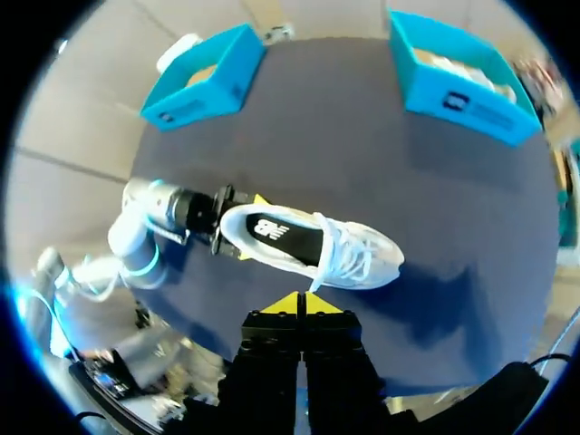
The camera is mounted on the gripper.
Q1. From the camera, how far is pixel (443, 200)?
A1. Approx. 292 millimeters.

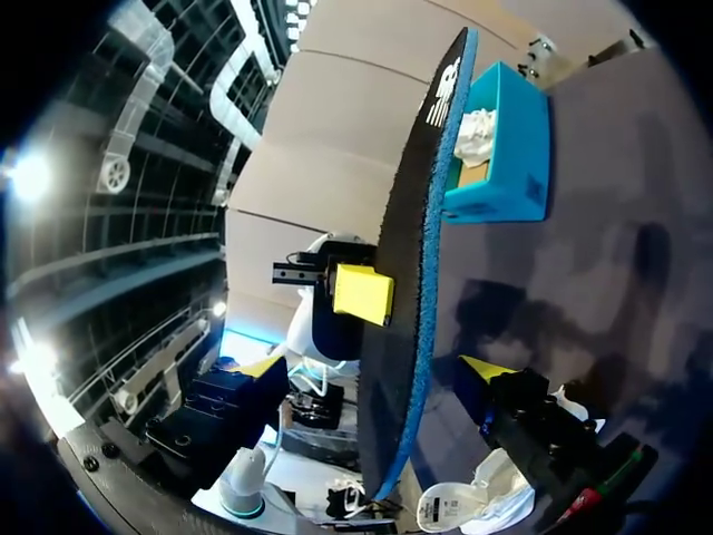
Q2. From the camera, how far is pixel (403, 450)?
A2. Approx. 58 millimeters.

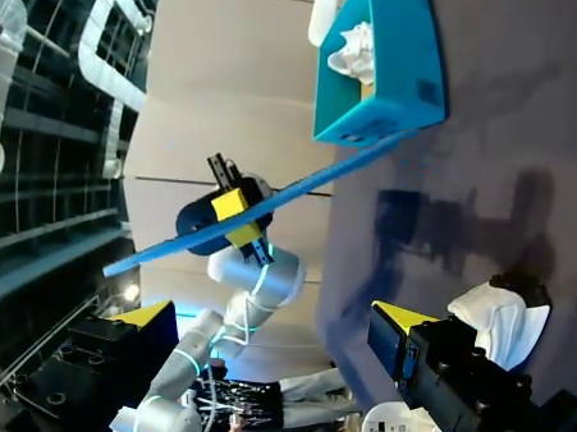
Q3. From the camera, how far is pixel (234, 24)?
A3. Approx. 1483 millimeters.

